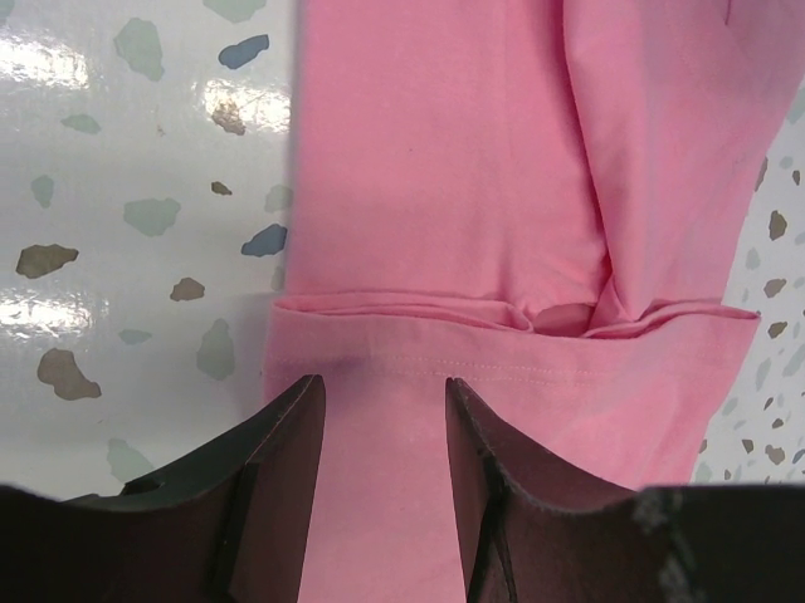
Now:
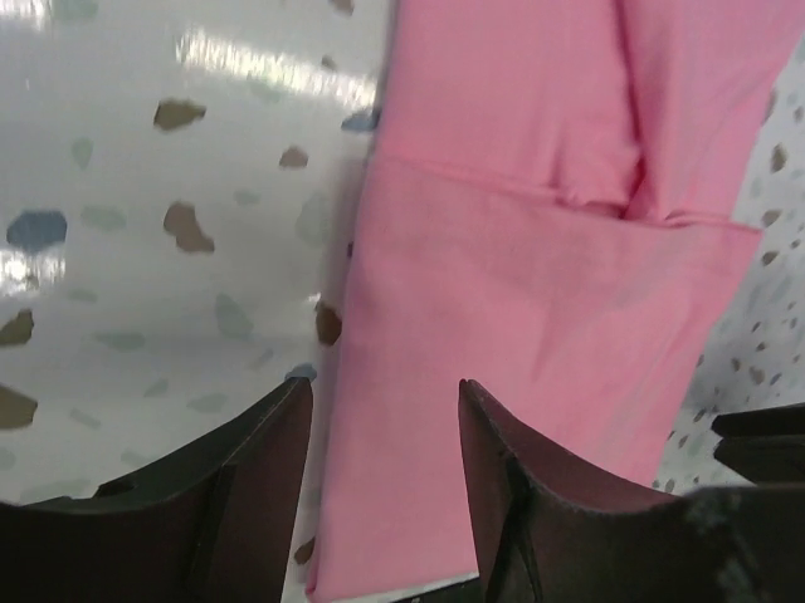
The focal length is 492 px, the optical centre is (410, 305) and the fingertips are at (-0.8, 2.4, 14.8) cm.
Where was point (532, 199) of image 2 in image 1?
[472, 321]
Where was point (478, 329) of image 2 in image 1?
[421, 459]
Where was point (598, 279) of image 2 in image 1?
[559, 393]
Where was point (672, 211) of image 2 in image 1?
[649, 304]
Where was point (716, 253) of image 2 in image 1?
[705, 342]
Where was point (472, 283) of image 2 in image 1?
[409, 412]
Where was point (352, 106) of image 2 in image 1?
[252, 228]
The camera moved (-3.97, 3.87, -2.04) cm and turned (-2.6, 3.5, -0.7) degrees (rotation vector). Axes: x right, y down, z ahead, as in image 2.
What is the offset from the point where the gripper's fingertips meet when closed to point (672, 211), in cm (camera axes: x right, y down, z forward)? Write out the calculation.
Match in image 1: (649, 304)
Lens distortion: small
Corrected for the turn = (649, 304) rotated by (2.6, -3.5, 0.7) degrees = (613, 285)
Parallax in y = 285 − 211 = 74 px
Pixels from centre = 285 − 305 = -20 px
Depth = (focal length × move down − pixels from centre × move ahead) / parallax = (492 × 3.87 − (-20) × (-2.04)) / 74 = (1904.04 − 40.8) / 74 = 1863.24 / 74 = 25.2 cm
Right of the camera = (x − centre x) × depth / focal length = (672 − 410) × 25.2 / 492 = 13.4 cm
Down from the camera = (y − centre y) × depth / focal length = (211 − 305) × 25.2 / 492 = -4.8 cm
From the fingertips = (right, down, depth) − fingertips = (13.4, -4.8, 25.2) − (-0.8, 2.4, 14.8) = (14.2, -7.2, 10.4) cm
Would the fingertips close on that exact spot? no
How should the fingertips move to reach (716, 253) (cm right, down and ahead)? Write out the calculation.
Match in image 1: (705, 342)
Lens distortion: small
Corrected for the turn = (705, 342) rotated by (2.6, -3.5, 0.7) degrees = (665, 322)
Parallax in y = 322 − 253 = 69 px
Pixels from centre = 322 − 305 = 17 px
Depth = (focal length × move down − pixels from centre × move ahead) / parallax = (492 × 3.87 − 17 × (-2.04)) / 69 = (1904.04 − (-34.68)) / 69 = 1938.72 / 69 = 28.1 cm
Right of the camera ≈ 17.7 cm
Down from the camera ≈ -3.0 cm
From the fingertips = (right, down, depth) − fingertips = (17.7, -3.0, 28.1) − (-0.8, 2.4, 14.8) = (18.5, -5.4, 13.3) cm
Would the fingertips close on that exact spot? no
